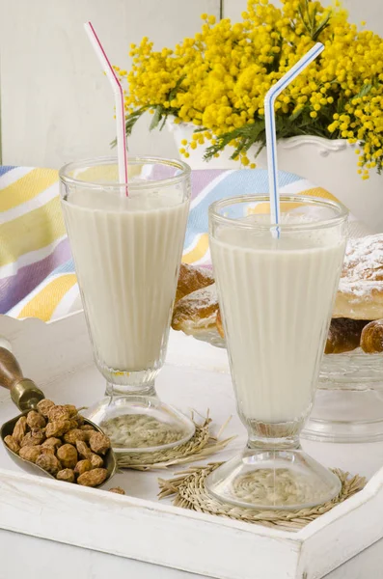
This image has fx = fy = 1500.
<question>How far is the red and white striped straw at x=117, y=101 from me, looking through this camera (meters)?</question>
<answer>0.880 m</answer>
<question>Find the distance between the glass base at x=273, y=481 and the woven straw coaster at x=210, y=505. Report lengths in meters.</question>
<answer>0.039 m</answer>
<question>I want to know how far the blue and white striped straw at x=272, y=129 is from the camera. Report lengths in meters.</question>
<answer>0.807 m</answer>
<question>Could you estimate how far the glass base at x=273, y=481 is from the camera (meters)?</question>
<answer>0.841 m</answer>
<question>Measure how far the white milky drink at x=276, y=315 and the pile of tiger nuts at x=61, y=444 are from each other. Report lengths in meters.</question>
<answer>0.155 m</answer>
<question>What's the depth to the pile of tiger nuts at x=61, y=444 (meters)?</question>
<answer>0.867 m</answer>
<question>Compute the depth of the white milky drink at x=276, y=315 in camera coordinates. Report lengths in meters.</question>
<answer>0.807 m</answer>
